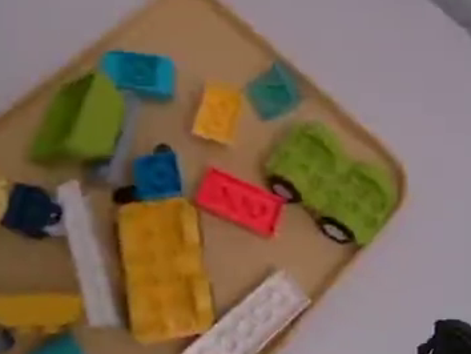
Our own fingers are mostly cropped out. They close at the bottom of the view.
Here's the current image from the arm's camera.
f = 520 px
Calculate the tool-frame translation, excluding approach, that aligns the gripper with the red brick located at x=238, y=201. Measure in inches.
Right: 1.8 inches; down: 5.0 inches

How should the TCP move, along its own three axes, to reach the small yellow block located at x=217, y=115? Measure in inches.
Right: 1.2 inches; down: 2.9 inches; forward: 12.2 inches

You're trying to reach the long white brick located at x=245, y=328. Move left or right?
Right

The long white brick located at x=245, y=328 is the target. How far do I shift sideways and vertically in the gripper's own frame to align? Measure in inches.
Right: 1.8 inches; down: 7.5 inches

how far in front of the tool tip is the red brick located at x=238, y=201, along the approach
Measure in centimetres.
Approximately 27.1 centimetres

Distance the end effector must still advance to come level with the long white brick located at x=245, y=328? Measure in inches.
Approximately 8.0 inches

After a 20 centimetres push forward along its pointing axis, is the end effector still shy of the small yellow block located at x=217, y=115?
Yes

